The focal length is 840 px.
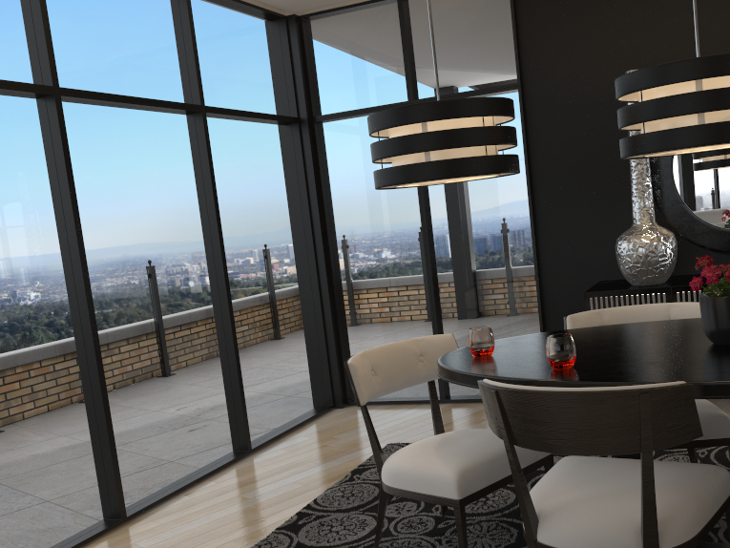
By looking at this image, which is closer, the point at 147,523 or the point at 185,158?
the point at 147,523

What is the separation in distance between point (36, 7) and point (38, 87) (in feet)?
1.22

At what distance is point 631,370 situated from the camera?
251 cm

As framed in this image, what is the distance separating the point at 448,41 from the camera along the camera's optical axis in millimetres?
5528

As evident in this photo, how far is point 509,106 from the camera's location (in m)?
2.97

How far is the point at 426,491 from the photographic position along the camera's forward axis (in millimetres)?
2915

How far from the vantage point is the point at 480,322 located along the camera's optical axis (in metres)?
5.63

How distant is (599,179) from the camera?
5.23m

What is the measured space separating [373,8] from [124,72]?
197cm

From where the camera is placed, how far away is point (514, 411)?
7.69 feet

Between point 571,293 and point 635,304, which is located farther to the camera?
point 571,293

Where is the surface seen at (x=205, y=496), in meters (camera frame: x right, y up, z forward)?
(-0.82, -1.14, 4.31)

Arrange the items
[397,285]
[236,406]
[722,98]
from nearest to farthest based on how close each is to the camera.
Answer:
1. [722,98]
2. [236,406]
3. [397,285]

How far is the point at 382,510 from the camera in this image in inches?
127

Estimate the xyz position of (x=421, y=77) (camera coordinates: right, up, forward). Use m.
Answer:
(0.37, 1.29, 5.63)

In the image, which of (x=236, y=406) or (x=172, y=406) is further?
(x=236, y=406)

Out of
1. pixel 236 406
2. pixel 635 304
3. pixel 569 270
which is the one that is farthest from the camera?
pixel 569 270

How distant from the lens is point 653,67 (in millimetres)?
2565

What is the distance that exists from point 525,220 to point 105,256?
264cm

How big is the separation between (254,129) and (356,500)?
2606 mm

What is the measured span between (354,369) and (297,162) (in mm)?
3057

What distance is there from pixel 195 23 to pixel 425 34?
1.50m

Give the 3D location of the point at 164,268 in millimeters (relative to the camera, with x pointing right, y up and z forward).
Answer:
(-1064, 25, 4553)
